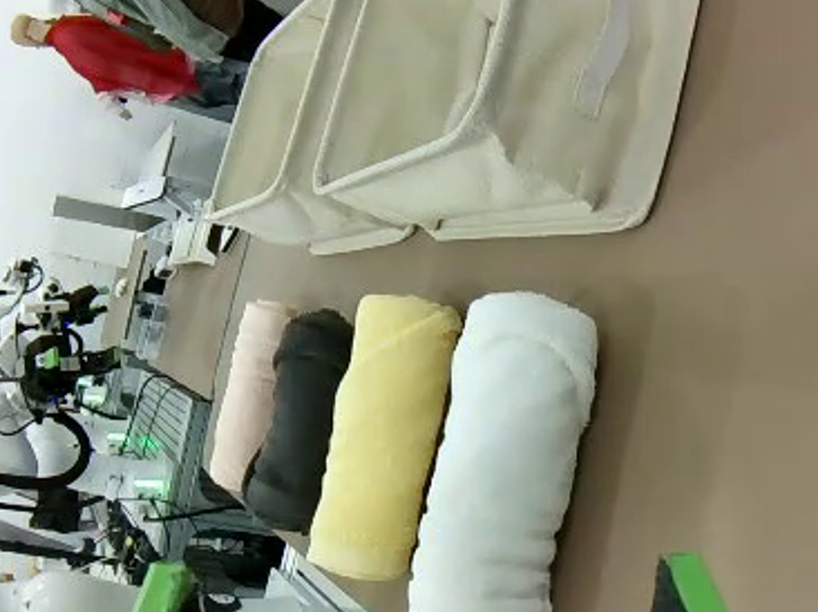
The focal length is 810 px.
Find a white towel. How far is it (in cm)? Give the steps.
Position in the image: (526, 354)
Edge pixels: (437, 469), (568, 493)
Apparent size = sqrt((568 - 437)^2 + (493 - 469)^2) = 133 px
True size: about 7.5 cm
Depth = focal length * true size / apparent size = 810 * 7.5 / 133 = 45.7 cm
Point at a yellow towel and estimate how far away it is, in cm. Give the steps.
Position in the image: (398, 376)
Edge pixels: (355, 576), (411, 298)
Apparent size = sqrt((411 - 355)^2 + (576 - 298)^2) = 284 px
True size: about 20.7 cm
Depth = focal length * true size / apparent size = 810 * 20.7 / 284 = 59.0 cm
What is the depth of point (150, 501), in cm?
204.1
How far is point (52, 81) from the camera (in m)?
4.489
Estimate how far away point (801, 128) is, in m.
0.373
